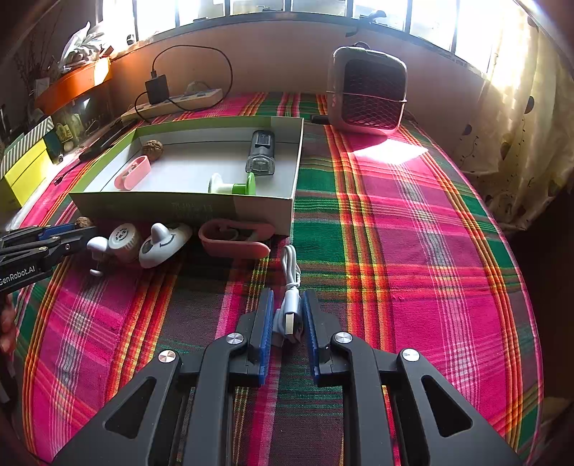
**Question:** Hey, which is nearer the camera, point (440, 174) or point (376, 243)?
**Answer:** Point (376, 243).

**Question:** How far apart are point (316, 97) and point (408, 158) in real space, point to point? A rough figure will do.
**Answer:** 29 cm.

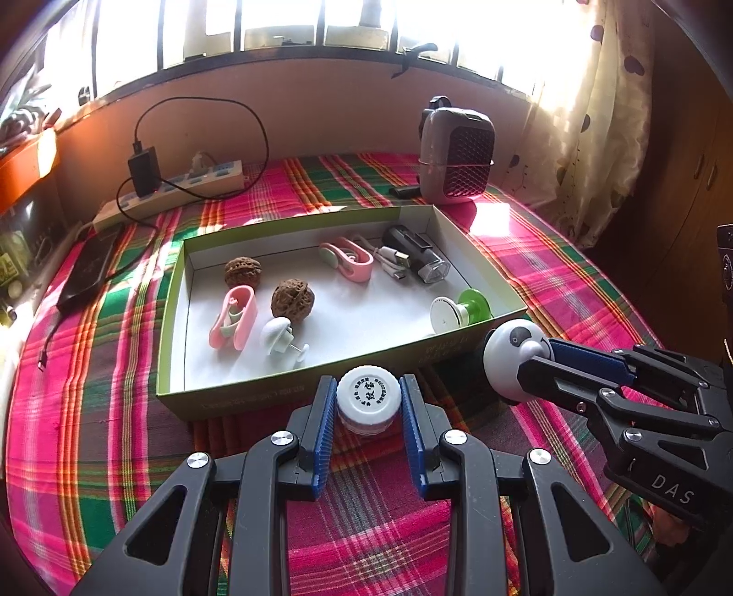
**Question:** Hey, which is nearer the camera, point (569, 312) or point (226, 341)?
**Answer:** Point (226, 341).

**Question:** How far apart are point (309, 374) and point (226, 341) in real space, point to point? A rough figure will do.
**Answer:** 8 cm.

